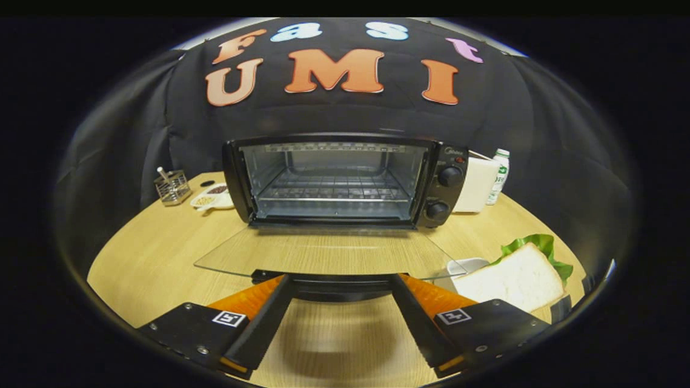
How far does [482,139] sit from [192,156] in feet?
4.597

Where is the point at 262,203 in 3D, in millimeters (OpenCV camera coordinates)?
(-150, 17, 338)

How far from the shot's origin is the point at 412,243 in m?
0.308

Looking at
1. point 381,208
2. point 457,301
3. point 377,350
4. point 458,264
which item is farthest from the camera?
point 381,208

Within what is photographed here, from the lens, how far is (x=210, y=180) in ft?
2.207

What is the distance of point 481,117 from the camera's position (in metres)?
0.624

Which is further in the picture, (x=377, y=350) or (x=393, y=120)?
(x=393, y=120)

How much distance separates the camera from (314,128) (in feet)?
2.377

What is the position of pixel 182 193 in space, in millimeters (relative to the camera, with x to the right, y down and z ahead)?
(-522, -17, 478)

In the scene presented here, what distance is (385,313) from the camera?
0.180 metres

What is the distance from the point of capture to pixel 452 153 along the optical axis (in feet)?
0.820

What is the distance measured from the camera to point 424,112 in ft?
2.150

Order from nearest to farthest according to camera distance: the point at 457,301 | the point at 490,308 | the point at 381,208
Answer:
the point at 490,308 < the point at 457,301 < the point at 381,208

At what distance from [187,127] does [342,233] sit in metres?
1.030

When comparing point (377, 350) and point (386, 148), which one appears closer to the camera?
point (377, 350)

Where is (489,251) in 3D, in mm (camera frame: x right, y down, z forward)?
(261, 110, 273)

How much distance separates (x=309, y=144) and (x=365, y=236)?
0.635ft

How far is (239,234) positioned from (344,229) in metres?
0.197

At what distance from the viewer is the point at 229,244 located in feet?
0.976

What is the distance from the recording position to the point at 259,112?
0.699 m

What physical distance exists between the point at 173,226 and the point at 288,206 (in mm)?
317

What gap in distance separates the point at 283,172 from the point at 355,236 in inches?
10.55

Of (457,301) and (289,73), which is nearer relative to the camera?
(457,301)
